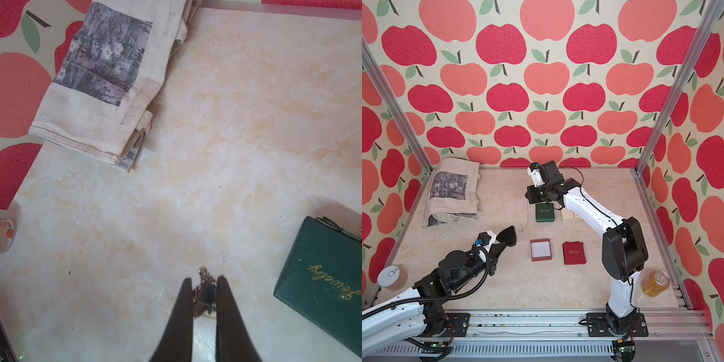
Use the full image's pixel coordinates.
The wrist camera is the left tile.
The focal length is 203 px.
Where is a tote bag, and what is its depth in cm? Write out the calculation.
Location: (113, 79)
Opposite edges: (68, 49), (161, 87)
Span in the image = √((161 − 68)² + (87 − 49)²) = 100 px
Actual span ≈ 17.9 cm
Depth = focal length × actual span / span in the image = 203 × 17.9 / 100 = 36.3 cm
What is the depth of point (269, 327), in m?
0.232
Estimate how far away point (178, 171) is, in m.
0.328
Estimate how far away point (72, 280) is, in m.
0.358
